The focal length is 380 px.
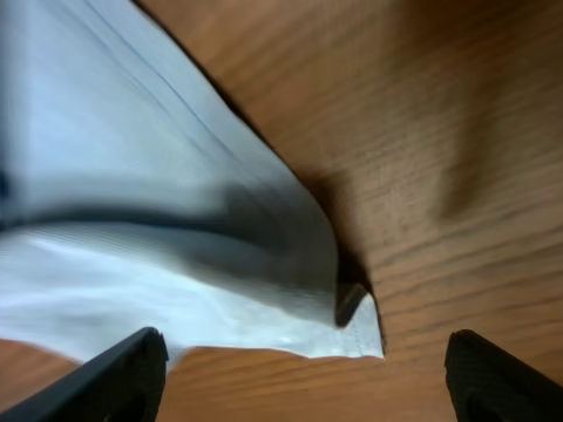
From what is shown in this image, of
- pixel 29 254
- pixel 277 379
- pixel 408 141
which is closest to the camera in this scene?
pixel 408 141

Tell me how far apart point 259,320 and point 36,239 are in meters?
0.085

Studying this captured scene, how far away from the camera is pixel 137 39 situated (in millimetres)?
98

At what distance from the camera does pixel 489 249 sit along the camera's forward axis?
0.112 meters

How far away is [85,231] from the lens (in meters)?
0.135

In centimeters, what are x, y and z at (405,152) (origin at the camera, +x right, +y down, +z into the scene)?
(3.3, -1.6, 10.0)

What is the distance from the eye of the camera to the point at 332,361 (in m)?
0.171

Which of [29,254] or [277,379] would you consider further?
[277,379]

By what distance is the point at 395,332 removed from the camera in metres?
0.147

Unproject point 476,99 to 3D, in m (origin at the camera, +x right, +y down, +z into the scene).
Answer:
(0.046, -0.027, 0.087)

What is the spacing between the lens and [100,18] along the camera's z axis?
0.097 metres

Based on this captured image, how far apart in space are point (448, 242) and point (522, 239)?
0.021 m

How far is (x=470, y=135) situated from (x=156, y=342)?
9.2 cm

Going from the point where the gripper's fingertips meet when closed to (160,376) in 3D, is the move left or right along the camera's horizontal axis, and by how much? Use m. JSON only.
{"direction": "left", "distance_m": 0.035}

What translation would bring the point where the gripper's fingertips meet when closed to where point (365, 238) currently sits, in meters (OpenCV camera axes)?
(0.021, -0.026, 0.027)

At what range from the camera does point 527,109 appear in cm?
8.5

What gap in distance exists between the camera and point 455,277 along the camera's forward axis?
12.2cm

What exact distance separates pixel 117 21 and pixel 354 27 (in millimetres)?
59

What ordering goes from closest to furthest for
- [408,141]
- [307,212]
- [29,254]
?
[408,141]
[307,212]
[29,254]

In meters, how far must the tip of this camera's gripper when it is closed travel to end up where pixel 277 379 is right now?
0.111

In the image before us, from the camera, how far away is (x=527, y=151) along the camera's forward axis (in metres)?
0.091

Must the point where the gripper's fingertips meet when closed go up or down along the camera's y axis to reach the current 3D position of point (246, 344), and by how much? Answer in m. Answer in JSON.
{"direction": "down", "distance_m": 0.023}

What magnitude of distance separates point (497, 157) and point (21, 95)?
0.137 m

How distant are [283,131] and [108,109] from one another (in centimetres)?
5.2

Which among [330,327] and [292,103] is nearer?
[292,103]

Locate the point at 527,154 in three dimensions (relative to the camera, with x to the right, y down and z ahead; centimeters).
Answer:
(6.2, -1.4, 9.2)
